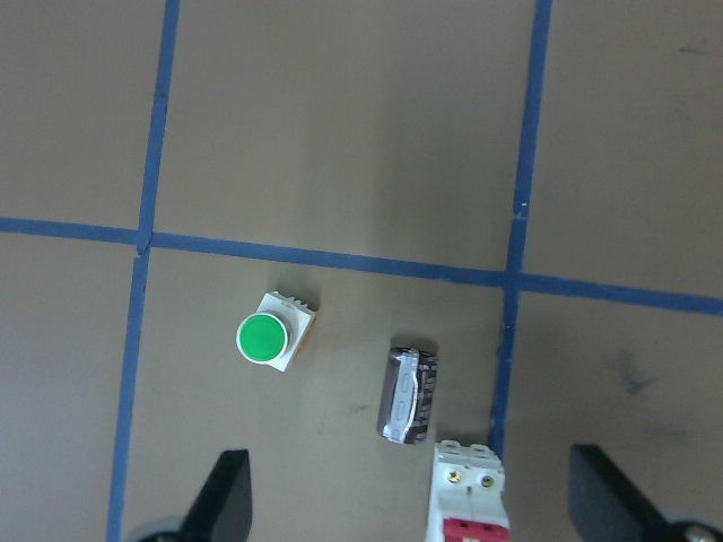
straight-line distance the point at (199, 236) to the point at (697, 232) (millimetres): 312
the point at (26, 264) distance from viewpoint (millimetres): 348
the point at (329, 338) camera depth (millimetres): 333
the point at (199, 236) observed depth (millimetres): 340
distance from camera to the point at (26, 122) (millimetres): 349
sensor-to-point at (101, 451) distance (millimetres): 342
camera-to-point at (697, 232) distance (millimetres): 318
